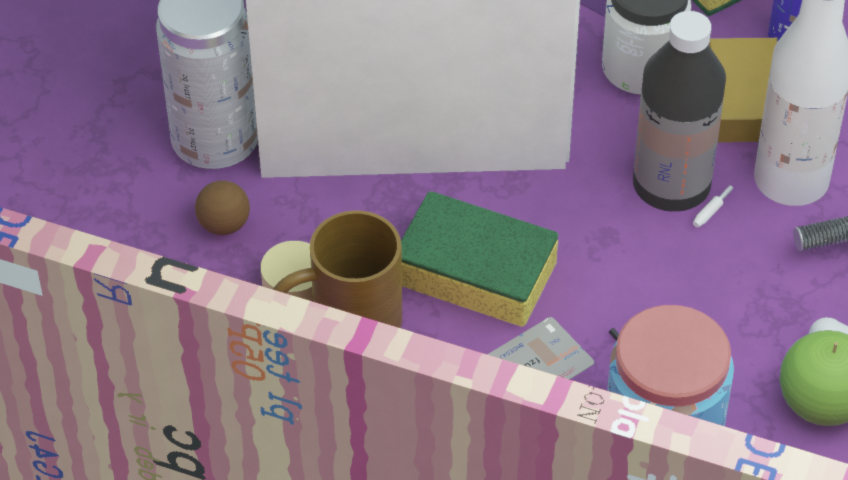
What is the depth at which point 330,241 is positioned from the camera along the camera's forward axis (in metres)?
1.78

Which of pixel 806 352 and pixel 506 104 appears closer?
pixel 806 352

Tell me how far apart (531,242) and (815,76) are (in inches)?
9.66

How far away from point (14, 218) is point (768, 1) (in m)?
1.03

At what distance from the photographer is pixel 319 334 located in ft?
3.56

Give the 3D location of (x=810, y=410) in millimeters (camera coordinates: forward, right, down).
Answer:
(1720, 277, 122)

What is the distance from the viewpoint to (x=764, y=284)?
1.83 metres

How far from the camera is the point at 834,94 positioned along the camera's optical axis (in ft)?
5.87

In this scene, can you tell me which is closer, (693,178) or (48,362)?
(48,362)

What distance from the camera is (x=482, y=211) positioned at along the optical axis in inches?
72.20

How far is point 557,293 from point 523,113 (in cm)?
14.3

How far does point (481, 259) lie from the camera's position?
5.921ft

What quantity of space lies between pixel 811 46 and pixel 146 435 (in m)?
0.74

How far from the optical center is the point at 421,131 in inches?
73.52

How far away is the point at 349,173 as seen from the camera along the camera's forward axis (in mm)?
1904

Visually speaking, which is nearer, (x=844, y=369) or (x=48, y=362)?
(x=48, y=362)

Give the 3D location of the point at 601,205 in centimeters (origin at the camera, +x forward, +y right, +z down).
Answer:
(188.5, 14.0, -2.7)
